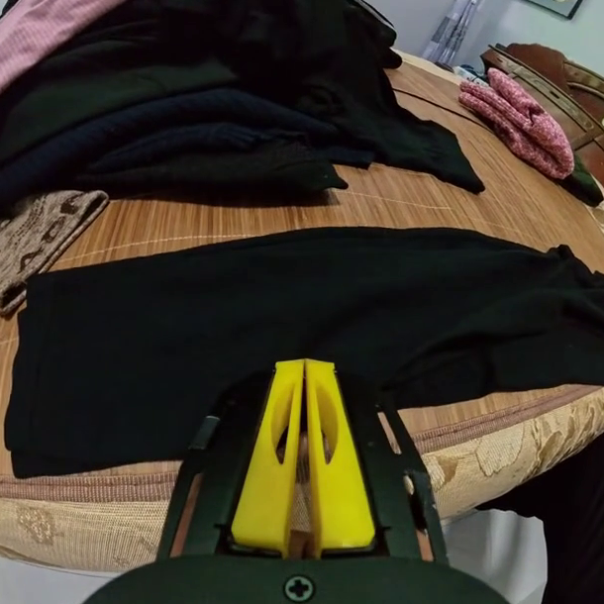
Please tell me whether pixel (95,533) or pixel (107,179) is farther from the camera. pixel (107,179)
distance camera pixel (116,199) 30.3 cm
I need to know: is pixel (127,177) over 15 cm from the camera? yes
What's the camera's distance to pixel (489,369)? 26.5 cm
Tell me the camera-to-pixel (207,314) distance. 23.2 cm
